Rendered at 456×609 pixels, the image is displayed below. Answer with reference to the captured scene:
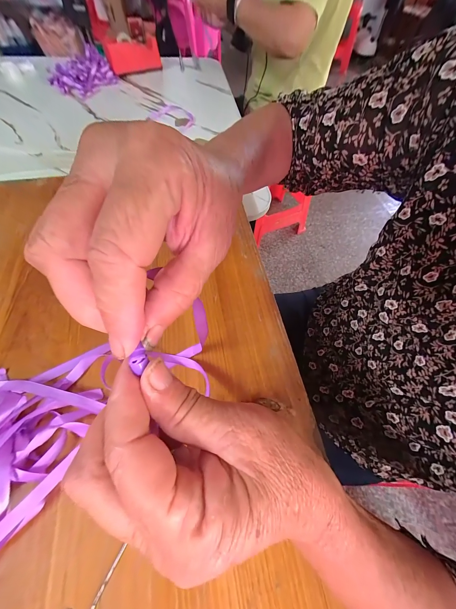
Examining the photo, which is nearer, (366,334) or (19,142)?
(366,334)

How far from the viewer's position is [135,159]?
0.078 metres

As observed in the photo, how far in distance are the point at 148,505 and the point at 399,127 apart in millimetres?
288

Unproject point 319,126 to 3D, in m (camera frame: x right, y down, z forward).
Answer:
(0.088, -0.172, 0.223)

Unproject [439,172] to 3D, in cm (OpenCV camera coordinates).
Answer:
(16.2, -10.1, 17.7)

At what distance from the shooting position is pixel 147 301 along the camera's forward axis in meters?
0.104

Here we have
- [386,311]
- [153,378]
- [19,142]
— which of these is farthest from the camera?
[19,142]

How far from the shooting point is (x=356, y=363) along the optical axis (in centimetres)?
30.3

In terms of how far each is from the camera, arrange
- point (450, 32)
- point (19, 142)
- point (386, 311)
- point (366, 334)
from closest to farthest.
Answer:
point (450, 32)
point (386, 311)
point (366, 334)
point (19, 142)

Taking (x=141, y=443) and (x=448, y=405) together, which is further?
(x=448, y=405)

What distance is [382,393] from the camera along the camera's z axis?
0.874 feet

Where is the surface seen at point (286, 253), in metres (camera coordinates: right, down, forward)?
(0.338, -0.291, 1.330)

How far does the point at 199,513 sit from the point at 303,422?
0.171 meters

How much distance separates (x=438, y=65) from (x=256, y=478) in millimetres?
277

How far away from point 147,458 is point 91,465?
0.023 meters

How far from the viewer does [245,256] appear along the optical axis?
32.0cm

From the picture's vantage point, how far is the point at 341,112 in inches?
8.18

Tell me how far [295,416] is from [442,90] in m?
0.278

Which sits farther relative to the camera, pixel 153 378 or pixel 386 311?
pixel 386 311

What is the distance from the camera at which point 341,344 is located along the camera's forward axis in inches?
12.52

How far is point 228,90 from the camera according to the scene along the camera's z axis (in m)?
0.698

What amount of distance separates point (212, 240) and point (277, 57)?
0.876m

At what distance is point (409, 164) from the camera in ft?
0.664
